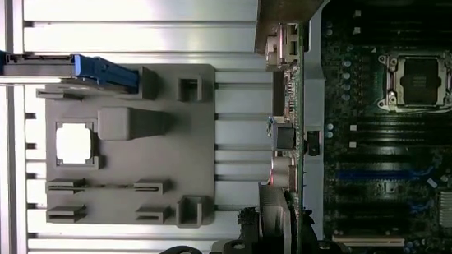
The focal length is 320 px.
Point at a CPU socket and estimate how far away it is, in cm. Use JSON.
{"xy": [419, 83], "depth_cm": 39.6}
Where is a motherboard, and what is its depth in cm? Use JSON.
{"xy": [423, 132], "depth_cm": 39.9}
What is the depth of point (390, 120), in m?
0.399
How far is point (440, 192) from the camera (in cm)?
40.0
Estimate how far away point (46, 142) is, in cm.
41.5
